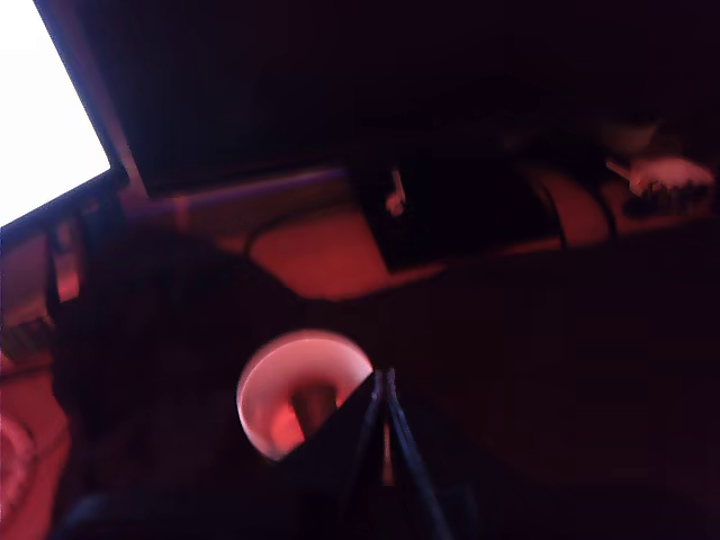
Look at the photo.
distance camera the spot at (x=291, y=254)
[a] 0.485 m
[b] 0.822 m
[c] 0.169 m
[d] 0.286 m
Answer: [a]
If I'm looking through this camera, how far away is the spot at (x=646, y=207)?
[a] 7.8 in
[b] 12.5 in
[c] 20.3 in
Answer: [c]
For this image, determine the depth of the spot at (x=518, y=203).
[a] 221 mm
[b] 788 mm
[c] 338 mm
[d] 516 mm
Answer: [d]
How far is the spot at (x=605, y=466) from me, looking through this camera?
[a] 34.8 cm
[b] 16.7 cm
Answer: [a]
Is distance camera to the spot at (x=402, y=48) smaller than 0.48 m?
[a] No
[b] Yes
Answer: [b]
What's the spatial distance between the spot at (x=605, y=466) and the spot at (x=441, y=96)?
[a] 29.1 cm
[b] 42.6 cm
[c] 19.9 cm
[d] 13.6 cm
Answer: [a]
